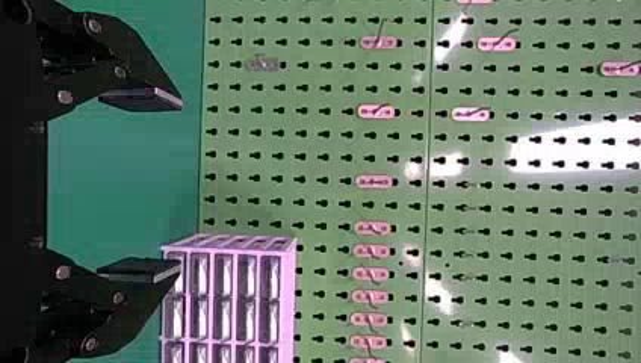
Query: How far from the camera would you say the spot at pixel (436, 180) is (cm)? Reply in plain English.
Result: The camera is separated from the spot at pixel (436, 180) by 69.2 cm.
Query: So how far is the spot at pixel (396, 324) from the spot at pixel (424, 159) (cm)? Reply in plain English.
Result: As the crow flies, the spot at pixel (396, 324) to the spot at pixel (424, 159) is 36.0 cm.
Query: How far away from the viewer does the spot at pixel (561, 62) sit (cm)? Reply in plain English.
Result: In camera coordinates, the spot at pixel (561, 62) has a depth of 67.9 cm.
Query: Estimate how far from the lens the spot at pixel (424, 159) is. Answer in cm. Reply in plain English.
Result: The spot at pixel (424, 159) sits 69.5 cm from the camera.
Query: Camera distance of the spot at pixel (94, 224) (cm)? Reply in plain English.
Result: The spot at pixel (94, 224) is at a depth of 65.3 cm.
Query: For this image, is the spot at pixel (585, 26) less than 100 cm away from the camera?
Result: yes
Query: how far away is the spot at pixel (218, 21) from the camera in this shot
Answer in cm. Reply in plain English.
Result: The spot at pixel (218, 21) appears at a camera distance of 72.7 cm.
